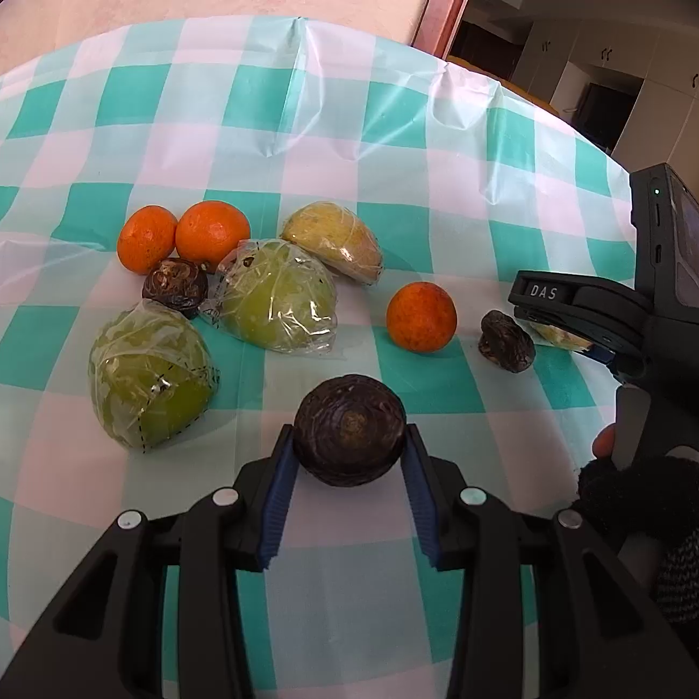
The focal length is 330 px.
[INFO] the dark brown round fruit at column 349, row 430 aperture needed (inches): 1.5
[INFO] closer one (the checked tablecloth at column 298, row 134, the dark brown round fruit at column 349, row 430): dark brown round fruit
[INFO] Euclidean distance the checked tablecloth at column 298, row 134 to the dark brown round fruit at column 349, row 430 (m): 0.227
